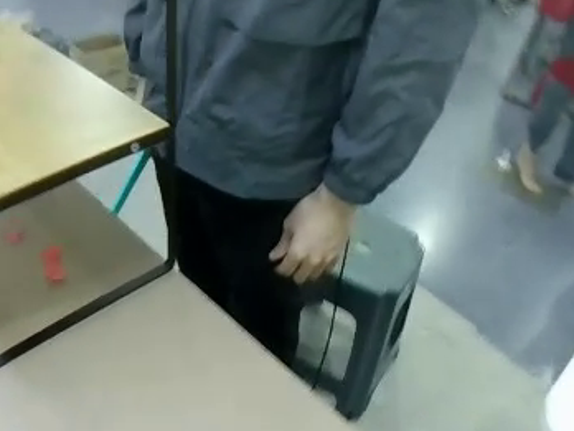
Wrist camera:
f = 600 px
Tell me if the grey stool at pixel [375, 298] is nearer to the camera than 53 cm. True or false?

False

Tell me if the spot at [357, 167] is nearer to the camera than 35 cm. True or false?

False

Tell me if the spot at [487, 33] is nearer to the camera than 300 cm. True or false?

False

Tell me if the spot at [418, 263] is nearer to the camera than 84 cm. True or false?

False

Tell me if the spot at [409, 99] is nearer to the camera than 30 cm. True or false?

False

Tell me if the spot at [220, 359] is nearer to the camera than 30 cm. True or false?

False

